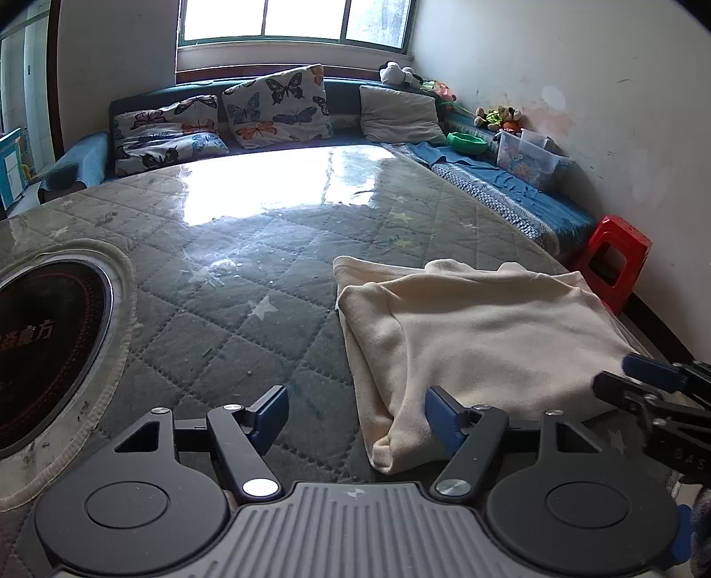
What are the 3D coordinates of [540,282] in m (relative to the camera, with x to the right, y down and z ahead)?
(0.170, -0.028, 0.272)

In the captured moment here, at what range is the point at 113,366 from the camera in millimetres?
176

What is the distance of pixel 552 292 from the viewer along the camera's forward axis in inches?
10.71

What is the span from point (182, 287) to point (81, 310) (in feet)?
0.329

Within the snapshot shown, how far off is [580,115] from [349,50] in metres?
1.896

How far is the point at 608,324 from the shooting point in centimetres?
25.0

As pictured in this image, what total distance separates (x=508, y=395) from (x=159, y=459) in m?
0.179

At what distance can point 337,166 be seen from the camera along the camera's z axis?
0.481m

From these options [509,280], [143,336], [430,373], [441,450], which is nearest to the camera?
[441,450]

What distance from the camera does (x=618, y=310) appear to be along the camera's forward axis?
4.209 ft

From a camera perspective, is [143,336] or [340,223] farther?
[340,223]

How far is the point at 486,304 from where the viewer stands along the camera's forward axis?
0.806 feet

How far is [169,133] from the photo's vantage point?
129.0 centimetres

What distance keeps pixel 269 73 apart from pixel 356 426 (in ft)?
8.038

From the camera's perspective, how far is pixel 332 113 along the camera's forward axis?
5.944 feet

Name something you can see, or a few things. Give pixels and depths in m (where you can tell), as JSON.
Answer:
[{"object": "round dark cooktop", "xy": [45, 356]}, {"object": "cream garment", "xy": [480, 338], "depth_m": 0.210}, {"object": "quilted grey table cover", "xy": [249, 276], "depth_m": 0.258}]

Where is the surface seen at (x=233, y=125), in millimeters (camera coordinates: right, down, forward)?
(-677, -1029, 1520)

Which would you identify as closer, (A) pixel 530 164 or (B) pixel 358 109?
(A) pixel 530 164
